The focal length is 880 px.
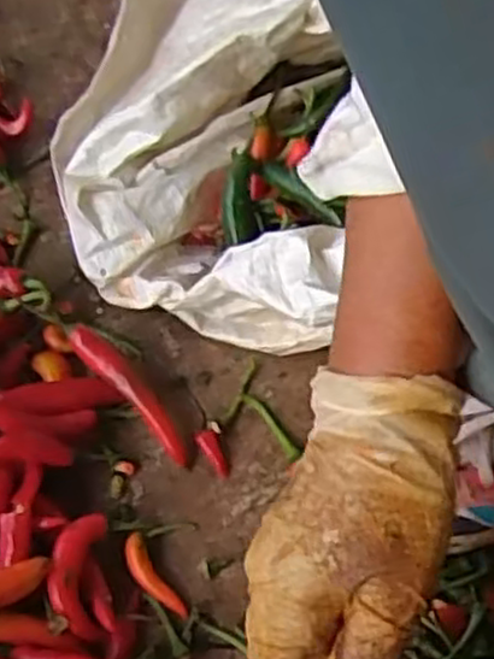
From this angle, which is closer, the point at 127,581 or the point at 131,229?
the point at 127,581

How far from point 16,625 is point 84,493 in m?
0.09

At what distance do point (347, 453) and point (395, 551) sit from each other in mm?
39

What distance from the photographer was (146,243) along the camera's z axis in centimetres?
54.7

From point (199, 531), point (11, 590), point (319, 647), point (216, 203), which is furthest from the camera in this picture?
point (216, 203)

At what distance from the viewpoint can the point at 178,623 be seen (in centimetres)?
47.2

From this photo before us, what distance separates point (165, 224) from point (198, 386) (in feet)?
0.33

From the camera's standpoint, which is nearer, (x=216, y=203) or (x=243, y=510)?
(x=243, y=510)

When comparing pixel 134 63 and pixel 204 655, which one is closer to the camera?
pixel 204 655

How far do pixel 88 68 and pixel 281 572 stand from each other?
1.449ft

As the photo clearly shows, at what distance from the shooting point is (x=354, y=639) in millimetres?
311

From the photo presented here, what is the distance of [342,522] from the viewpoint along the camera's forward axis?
1.019 ft

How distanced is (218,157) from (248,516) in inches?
8.99

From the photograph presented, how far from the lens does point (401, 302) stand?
0.32m

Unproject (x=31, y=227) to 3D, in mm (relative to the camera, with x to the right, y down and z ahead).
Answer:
(-142, -67, 588)

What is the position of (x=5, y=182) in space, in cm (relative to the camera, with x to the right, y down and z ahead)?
(-16.3, -9.8, 60.3)

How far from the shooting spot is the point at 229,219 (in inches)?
21.43

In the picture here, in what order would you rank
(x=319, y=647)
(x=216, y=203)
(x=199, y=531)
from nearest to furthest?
(x=319, y=647) < (x=199, y=531) < (x=216, y=203)

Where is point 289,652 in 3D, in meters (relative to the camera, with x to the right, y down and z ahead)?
(0.016, 0.118, 0.312)

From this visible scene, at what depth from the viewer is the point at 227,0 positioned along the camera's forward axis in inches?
20.38

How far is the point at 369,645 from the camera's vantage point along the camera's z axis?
0.31 meters

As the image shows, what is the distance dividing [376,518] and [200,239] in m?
0.29

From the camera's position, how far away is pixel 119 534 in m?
0.49
